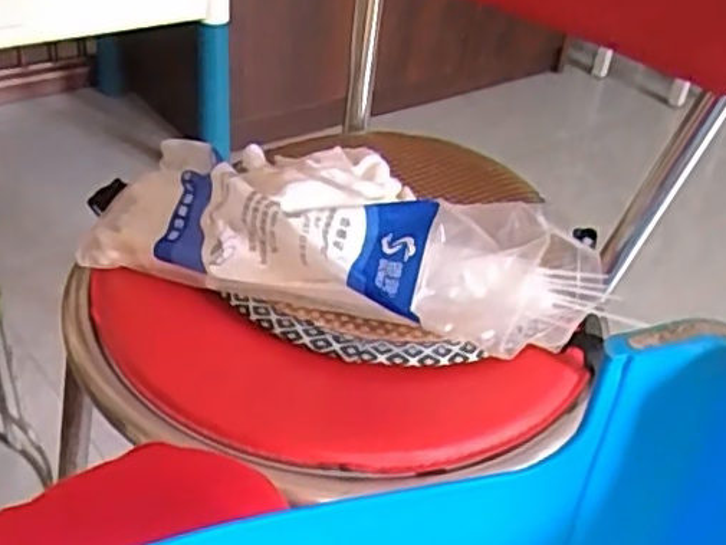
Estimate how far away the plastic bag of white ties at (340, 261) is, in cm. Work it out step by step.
Endpoints: (122, 187), (603, 300)
Real size ≈ 34.5 cm
Size in pixels = √((603 − 122)² + (300 − 187)²) = 494 px
Focal length ≈ 830 px
Distance = focal length × real size / size in pixels = 830 × 34.5 / 494 = 58.0 cm
